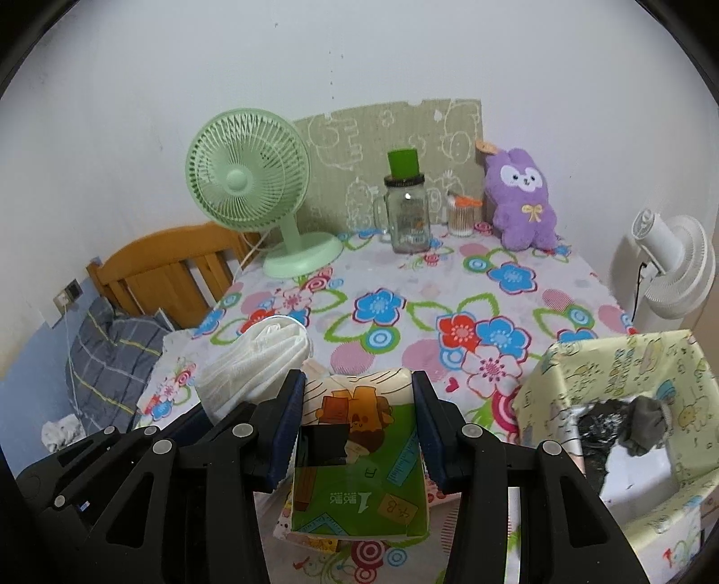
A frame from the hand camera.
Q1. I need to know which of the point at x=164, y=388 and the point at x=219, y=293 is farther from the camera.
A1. The point at x=219, y=293

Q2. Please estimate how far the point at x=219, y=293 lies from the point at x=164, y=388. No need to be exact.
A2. 19 inches

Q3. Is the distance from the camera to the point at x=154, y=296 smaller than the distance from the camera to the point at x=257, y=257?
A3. No

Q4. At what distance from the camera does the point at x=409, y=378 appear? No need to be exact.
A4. 4 inches

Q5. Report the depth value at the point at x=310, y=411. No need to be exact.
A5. 4 inches

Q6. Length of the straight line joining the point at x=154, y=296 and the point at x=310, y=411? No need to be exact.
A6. 40 inches

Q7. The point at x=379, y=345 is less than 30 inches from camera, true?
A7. Yes

